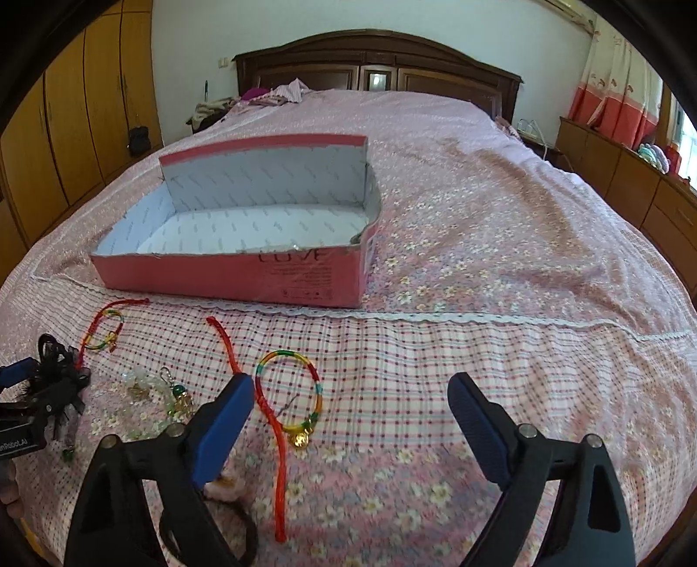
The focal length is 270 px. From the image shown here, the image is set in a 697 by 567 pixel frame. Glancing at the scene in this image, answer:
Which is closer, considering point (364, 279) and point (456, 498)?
point (456, 498)

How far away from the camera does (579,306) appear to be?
7.66 inches

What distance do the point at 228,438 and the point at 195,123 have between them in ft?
6.646

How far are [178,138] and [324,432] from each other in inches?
104.92

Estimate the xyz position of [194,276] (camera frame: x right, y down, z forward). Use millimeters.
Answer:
(-112, -19, 171)

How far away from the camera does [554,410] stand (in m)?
0.119

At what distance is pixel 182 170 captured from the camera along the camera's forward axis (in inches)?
10.33

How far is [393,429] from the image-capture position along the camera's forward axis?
0.128 meters

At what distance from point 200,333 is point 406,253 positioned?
0.182m

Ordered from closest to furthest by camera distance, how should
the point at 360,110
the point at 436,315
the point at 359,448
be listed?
the point at 359,448 → the point at 436,315 → the point at 360,110

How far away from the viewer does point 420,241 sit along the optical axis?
0.244 m

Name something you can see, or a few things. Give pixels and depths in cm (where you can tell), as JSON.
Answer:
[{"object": "low dresser", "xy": [631, 183]}, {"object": "red cord", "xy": [279, 436]}, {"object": "headboard", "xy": [374, 65]}, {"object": "rainbow bracelet", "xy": [317, 384]}, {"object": "open pink box", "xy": [235, 274], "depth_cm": 16.7}]

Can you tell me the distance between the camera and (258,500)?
0.100m

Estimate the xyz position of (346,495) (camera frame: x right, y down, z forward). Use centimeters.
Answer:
(-0.1, 8.9, 10.0)

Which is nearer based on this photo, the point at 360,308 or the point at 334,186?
the point at 360,308

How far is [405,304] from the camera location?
7.48 inches

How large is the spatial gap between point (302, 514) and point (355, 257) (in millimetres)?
143

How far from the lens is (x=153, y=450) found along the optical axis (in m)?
0.053
